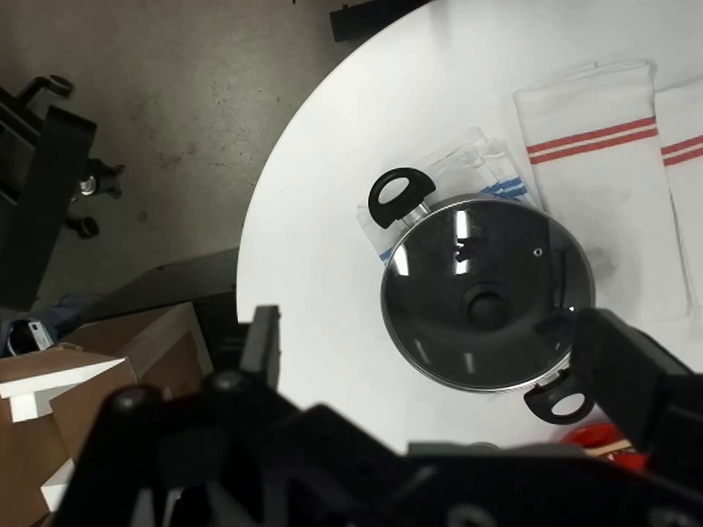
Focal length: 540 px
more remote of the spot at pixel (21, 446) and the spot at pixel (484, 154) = The spot at pixel (21, 446)
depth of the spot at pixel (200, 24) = 155.7 cm
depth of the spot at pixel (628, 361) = 13.5 cm
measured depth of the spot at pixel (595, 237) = 73.2 cm
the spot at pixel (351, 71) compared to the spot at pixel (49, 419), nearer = The spot at pixel (351, 71)
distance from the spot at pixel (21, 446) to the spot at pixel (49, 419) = 7.7 cm
